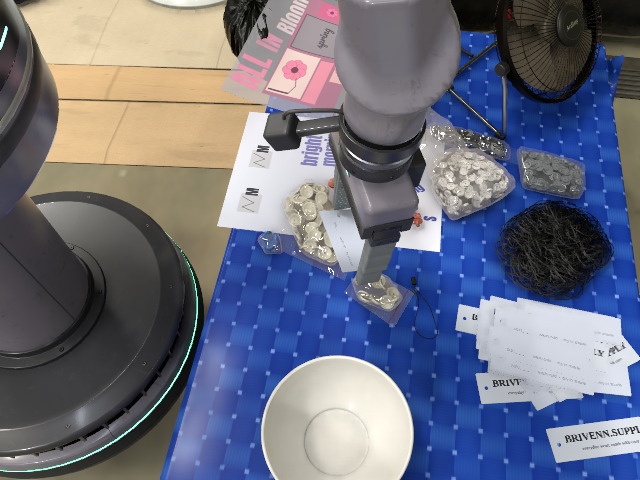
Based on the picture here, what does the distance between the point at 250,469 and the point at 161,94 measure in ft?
3.395

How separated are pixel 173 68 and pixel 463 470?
119.3 cm

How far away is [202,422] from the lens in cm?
63.0

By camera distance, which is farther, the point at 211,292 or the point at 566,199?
the point at 211,292

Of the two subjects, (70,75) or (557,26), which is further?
(70,75)

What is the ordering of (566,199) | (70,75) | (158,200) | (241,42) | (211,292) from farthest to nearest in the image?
(70,75) → (158,200) → (211,292) → (241,42) → (566,199)

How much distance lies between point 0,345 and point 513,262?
668 millimetres

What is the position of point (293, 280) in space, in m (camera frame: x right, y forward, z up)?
(-0.034, 0.720, -0.051)

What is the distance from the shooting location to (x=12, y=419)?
2.377 feet

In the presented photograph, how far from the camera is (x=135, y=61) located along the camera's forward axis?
57.00 inches

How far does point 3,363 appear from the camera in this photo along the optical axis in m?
0.756

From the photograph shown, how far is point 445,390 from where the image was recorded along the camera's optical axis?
644mm

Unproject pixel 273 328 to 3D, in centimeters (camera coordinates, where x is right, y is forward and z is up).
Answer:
(-5.6, 68.7, -10.7)

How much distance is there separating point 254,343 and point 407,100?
39.6 centimetres

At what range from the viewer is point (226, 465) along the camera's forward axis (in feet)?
1.990

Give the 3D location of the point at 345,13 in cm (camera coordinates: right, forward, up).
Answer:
(1.5, 34.5, 13.7)

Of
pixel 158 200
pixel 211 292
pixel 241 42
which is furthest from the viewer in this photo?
pixel 158 200

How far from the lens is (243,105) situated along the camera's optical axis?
1.366 meters

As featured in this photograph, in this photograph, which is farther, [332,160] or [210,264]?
[210,264]

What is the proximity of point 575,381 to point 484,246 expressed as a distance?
0.195m

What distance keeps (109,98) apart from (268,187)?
0.783 m

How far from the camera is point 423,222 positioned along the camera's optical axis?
0.761 m

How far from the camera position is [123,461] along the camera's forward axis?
95.3 cm
